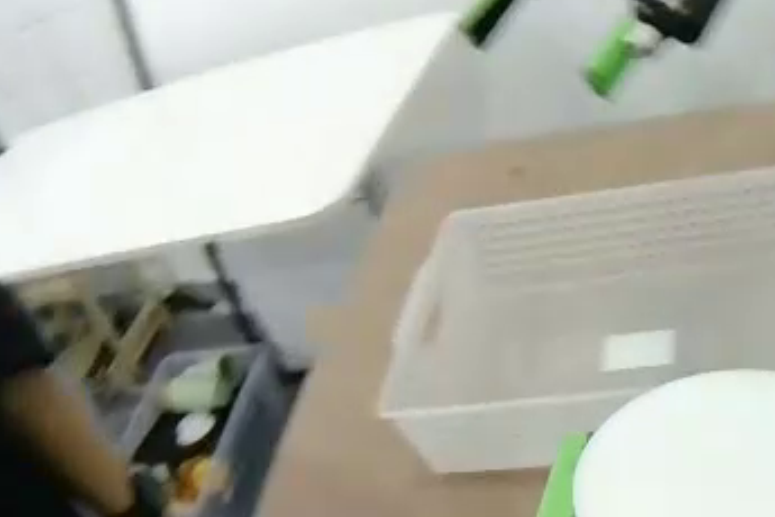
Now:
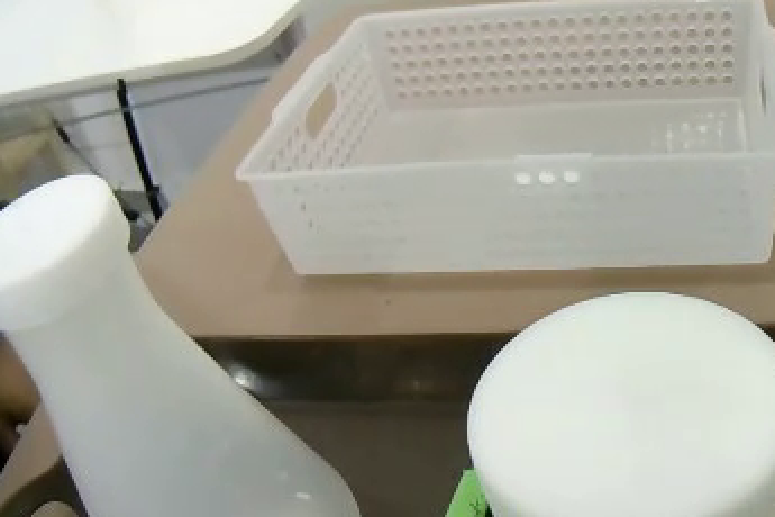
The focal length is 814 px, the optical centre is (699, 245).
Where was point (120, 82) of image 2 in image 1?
[210, 241]
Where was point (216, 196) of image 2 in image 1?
[345, 389]
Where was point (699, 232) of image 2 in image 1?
out of view
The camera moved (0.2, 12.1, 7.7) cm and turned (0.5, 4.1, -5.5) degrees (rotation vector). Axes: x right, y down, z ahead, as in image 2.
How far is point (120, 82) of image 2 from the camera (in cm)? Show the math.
In image 1: (210, 241)
Lens distortion: too large to triangulate
Estimated depth: about 70.9 cm
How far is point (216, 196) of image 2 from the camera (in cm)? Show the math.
In image 1: (345, 389)
Lens distortion: too large to triangulate
Estimated depth: about 48.7 cm
